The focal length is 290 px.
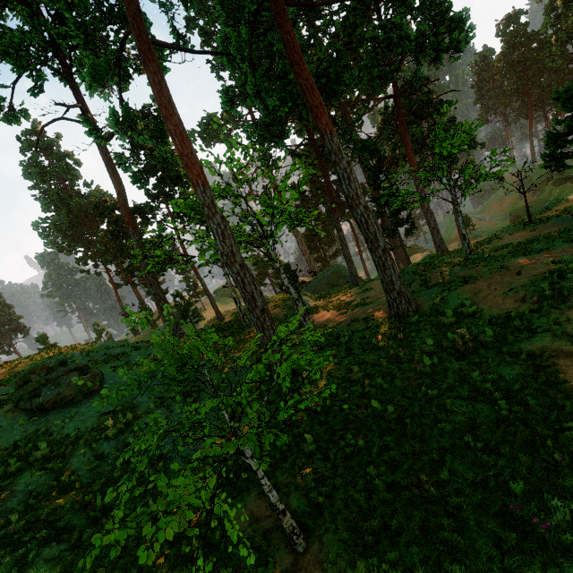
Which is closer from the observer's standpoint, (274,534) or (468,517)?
(468,517)

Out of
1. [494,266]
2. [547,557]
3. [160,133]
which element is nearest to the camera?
[547,557]

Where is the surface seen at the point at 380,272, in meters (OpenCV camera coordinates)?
(4.43, -0.66, 13.56)

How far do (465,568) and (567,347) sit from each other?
6308 mm

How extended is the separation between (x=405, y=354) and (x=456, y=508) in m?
5.61

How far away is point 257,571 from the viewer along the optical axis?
561 cm

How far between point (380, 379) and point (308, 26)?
5360cm

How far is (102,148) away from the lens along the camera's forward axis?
67.5 ft

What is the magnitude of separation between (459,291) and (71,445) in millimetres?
16499

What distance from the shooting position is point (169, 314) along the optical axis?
2286 centimetres

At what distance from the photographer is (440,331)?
36.4 feet

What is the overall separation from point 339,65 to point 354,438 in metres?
25.1

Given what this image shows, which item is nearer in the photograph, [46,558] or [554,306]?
[46,558]

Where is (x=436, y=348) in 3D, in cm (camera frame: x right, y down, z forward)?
(527, 219, 1007)

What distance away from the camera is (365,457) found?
7.10 metres

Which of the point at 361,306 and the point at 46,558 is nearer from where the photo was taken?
the point at 46,558

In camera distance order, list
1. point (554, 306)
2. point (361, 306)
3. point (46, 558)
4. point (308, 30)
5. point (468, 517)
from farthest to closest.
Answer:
point (308, 30)
point (361, 306)
point (554, 306)
point (46, 558)
point (468, 517)

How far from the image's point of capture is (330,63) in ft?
67.2

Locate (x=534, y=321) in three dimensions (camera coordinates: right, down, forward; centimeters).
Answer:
(790, 113, 915)

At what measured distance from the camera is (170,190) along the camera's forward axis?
30.8 meters

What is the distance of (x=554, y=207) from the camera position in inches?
1078

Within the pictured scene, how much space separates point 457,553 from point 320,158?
27.1 meters

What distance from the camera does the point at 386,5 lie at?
24875 mm
